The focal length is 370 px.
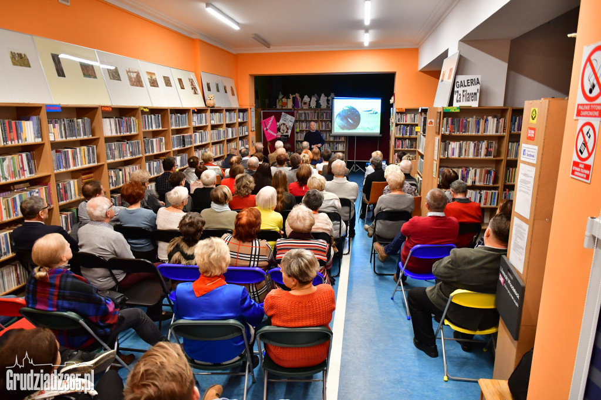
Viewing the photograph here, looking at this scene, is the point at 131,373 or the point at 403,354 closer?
the point at 131,373

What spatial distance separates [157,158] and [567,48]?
7611 mm

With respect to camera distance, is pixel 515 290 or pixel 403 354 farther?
pixel 403 354

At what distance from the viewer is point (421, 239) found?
3762 mm

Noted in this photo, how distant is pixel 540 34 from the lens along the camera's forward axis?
607 cm

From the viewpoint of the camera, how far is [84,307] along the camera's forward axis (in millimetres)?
2457

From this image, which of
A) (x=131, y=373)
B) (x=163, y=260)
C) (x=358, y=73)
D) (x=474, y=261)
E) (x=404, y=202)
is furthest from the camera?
(x=358, y=73)

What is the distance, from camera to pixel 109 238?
331 centimetres

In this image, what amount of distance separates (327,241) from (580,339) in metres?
2.35

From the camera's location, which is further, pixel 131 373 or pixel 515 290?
pixel 515 290

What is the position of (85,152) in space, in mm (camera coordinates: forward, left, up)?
(5180, 3039, 669)

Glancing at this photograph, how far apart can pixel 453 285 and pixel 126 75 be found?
6.51m

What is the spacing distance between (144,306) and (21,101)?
3.10 meters

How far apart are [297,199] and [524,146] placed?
3417mm

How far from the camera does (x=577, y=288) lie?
1.57 m

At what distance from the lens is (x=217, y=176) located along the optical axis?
6863 mm

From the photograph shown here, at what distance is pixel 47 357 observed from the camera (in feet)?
5.13

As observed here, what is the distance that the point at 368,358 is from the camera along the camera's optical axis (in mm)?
3174

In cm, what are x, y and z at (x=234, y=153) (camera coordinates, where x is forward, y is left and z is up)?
(842, 152, 106)

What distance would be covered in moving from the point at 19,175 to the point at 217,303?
3.23 metres

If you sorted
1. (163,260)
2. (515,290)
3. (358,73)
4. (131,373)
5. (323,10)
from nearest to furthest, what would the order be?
1. (131,373)
2. (515,290)
3. (163,260)
4. (323,10)
5. (358,73)

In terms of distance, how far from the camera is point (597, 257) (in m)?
1.40

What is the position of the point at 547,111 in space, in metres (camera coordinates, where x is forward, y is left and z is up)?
(2.12, -1.43, 0.51)
